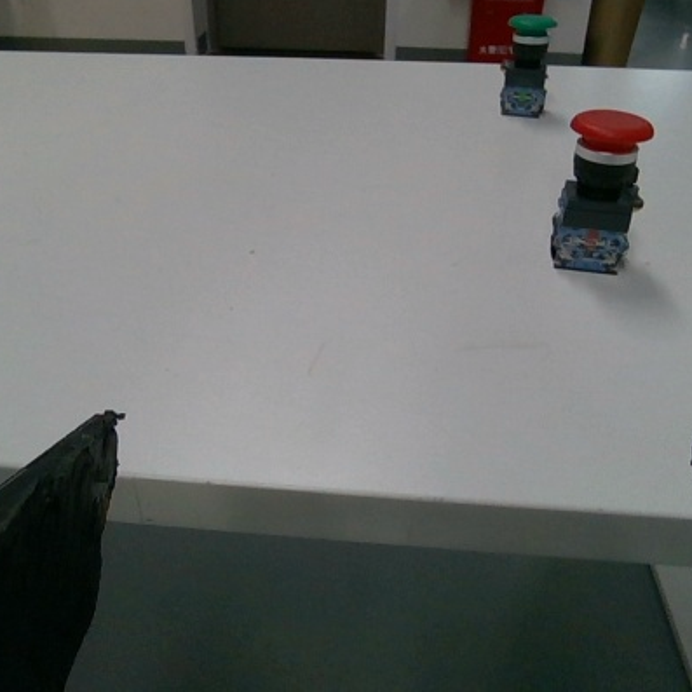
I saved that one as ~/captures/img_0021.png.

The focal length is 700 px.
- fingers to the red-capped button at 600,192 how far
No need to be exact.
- Approximately 27 cm.
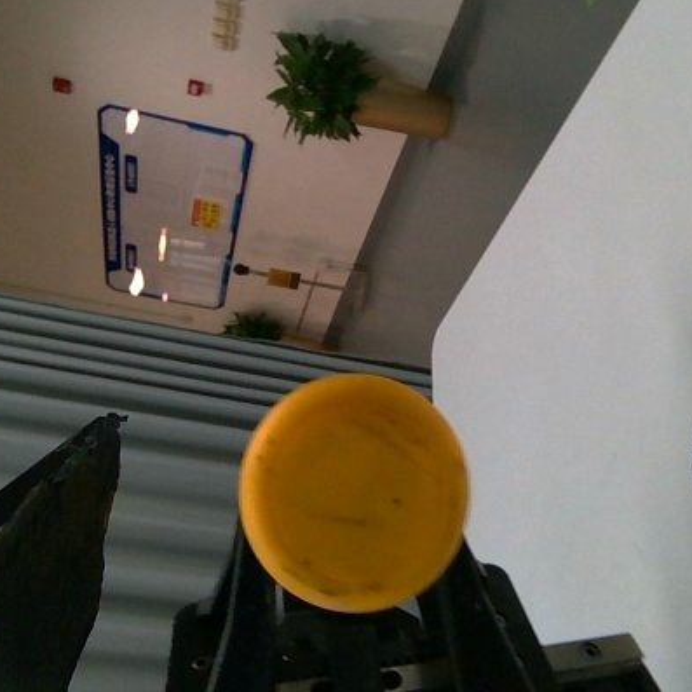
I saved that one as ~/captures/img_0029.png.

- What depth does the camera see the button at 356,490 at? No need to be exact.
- Approximately 11 cm.
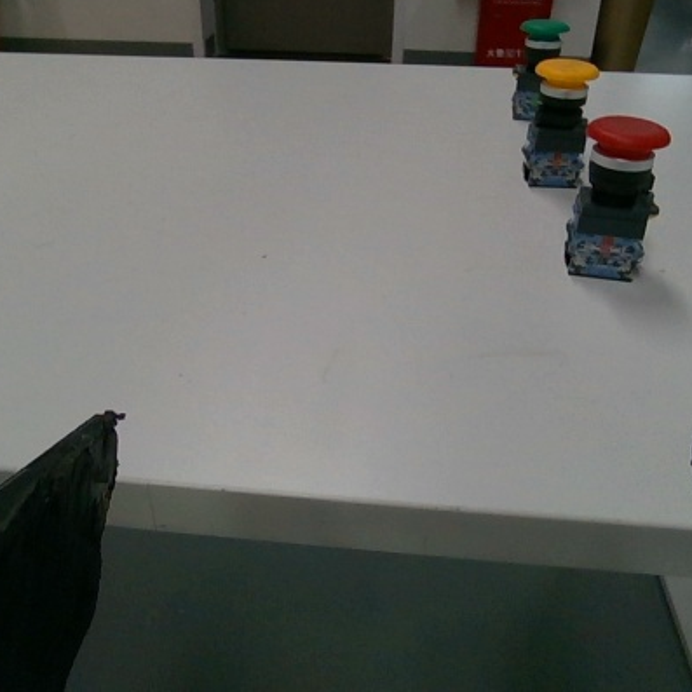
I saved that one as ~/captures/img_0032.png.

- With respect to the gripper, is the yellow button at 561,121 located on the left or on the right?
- Right.
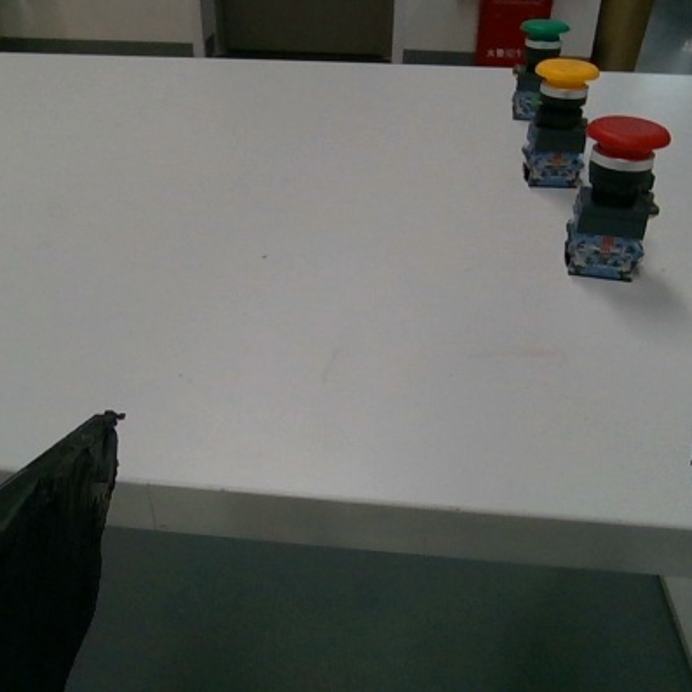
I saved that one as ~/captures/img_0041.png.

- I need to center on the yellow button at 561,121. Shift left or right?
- Right.
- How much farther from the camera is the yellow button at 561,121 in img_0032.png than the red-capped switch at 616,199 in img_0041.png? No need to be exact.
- 10 cm.
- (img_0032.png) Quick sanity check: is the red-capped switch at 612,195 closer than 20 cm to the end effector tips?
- No.
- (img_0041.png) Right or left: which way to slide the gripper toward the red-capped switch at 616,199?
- Right.
